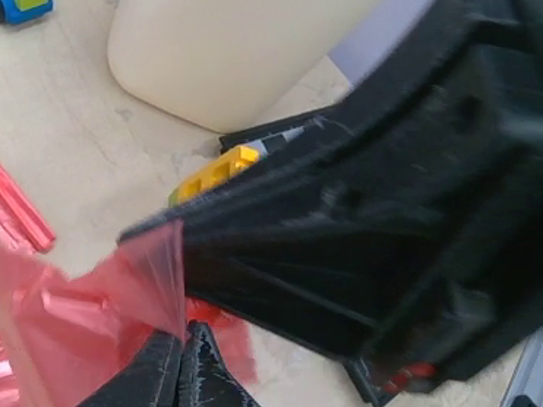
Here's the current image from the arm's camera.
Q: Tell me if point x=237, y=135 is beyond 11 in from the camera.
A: yes
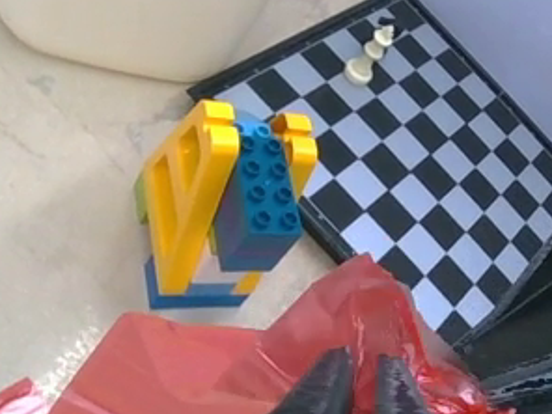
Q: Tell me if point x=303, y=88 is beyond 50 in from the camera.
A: no
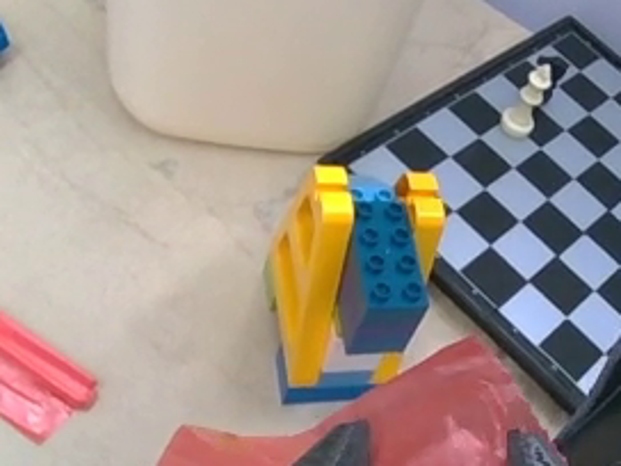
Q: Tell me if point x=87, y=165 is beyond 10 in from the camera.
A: yes
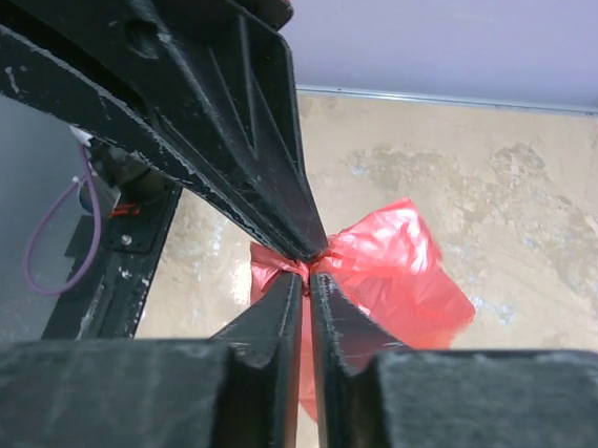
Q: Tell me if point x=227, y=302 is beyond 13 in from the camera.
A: yes
